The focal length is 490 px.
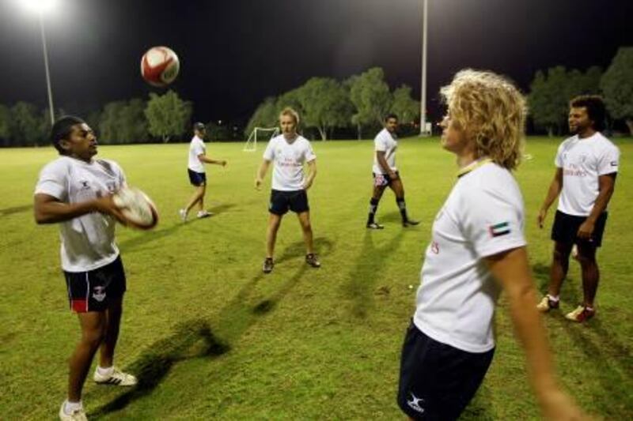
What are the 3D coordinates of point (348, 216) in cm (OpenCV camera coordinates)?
(82, 14, 1239)

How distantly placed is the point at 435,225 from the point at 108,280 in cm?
278

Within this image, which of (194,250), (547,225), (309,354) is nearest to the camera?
(309,354)

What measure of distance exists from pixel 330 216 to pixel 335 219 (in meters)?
0.37

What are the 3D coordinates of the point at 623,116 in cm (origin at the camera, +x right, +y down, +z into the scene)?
(4096, -1258, 6481)

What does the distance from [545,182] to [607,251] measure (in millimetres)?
10129

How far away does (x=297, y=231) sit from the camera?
10.5 meters

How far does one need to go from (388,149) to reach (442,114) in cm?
817

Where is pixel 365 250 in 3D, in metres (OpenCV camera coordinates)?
(0.90, 0.74, 8.85)

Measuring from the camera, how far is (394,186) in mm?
10656

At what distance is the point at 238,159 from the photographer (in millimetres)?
34938

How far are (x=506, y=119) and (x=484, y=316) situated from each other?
0.88 meters

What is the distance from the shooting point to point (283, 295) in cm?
661

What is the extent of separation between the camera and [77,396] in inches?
149

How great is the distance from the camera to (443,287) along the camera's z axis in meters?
2.26

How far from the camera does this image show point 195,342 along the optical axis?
17.1ft

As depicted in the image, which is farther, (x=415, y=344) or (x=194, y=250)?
(x=194, y=250)

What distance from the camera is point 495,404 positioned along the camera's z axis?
156 inches

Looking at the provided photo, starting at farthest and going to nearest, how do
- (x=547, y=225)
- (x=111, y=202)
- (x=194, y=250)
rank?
(x=547, y=225) > (x=194, y=250) > (x=111, y=202)

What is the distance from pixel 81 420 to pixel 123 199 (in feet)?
5.92

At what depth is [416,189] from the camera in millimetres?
16797

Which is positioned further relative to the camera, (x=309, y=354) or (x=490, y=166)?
(x=309, y=354)

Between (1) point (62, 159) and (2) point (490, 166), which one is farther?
(1) point (62, 159)
